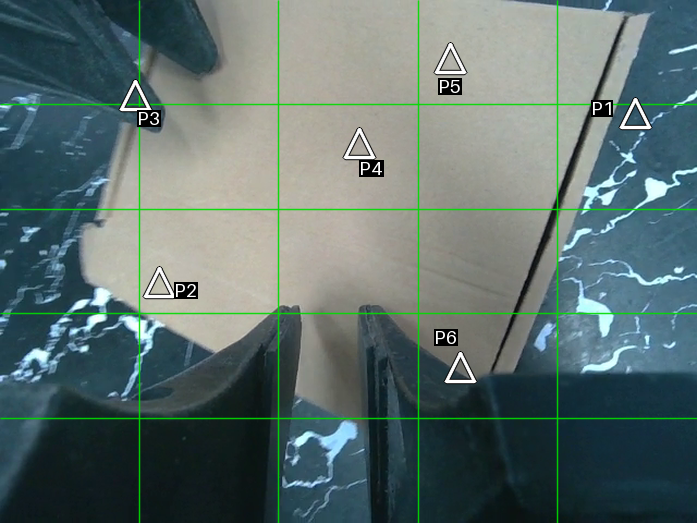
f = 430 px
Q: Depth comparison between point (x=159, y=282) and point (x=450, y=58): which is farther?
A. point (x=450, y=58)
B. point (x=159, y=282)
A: B
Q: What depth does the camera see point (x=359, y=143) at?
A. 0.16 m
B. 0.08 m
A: A
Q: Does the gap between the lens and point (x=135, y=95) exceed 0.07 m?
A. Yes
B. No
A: A
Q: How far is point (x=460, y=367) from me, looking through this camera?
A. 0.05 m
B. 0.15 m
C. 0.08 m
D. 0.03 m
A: B
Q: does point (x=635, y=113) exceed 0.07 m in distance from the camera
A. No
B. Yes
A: B
